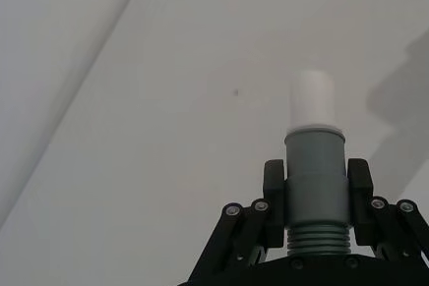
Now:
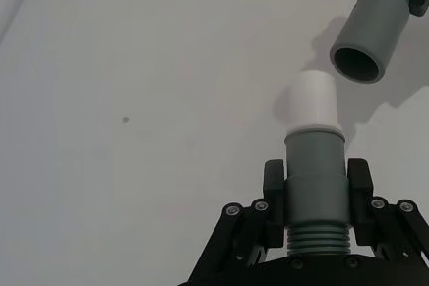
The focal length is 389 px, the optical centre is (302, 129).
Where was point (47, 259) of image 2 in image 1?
[174, 216]
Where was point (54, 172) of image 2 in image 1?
[184, 133]
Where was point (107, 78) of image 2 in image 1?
[238, 47]
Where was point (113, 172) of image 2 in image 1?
[239, 142]
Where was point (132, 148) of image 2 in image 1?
[258, 122]
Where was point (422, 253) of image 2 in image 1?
on the gripper
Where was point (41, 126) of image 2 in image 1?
[175, 86]
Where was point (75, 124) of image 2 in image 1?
[205, 89]
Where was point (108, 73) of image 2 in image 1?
[239, 42]
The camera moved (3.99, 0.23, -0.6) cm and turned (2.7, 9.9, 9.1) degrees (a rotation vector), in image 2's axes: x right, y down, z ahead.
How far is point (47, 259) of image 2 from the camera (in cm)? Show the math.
In image 1: (174, 216)
Lens distortion: small
With the camera's turn undone = (174, 216) rotated by (-2.7, -9.9, -9.1) degrees = (111, 269)
Disparity in x = 111 - 47 = 64 px
Pixels from centre = 111 - 302 = -191 px
Depth = (focal length × move right - pixels from centre × move ahead) / disparity = (389 × 3.99 - (-191) × (-0.6)) / 64 = (1552.11 - 114.6) / 64 = 1437.51 / 64 = 22.5 cm
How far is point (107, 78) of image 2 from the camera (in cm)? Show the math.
In image 1: (238, 47)
Lens distortion: small
With the camera's turn undone = (238, 47) rotated by (-2.7, -9.9, -9.1) degrees = (156, 80)
Disparity in x = 156 - 107 = 49 px
Pixels from centre = 156 - 302 = -146 px
Depth = (focal length × move right - pixels from centre × move ahead) / disparity = (389 × 3.99 - (-146) × (-0.6)) / 49 = (1552.11 - 87.6) / 49 = 1464.51 / 49 = 29.9 cm
